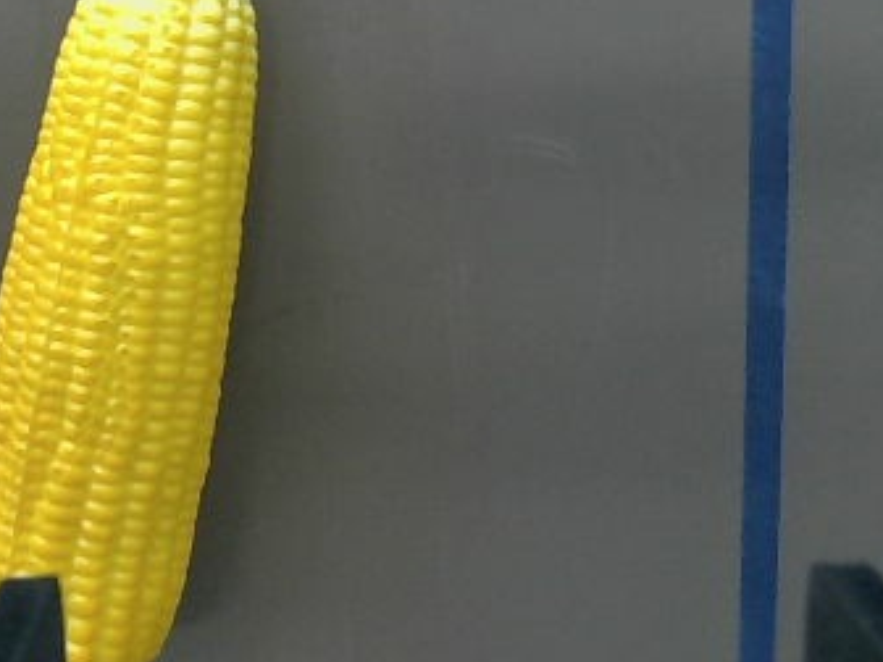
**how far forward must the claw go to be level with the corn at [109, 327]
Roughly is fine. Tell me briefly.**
About 9 centimeters, forward only.

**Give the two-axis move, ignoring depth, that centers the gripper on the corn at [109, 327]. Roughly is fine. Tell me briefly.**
Adjust 6 centimeters left and 1 centimeter up.

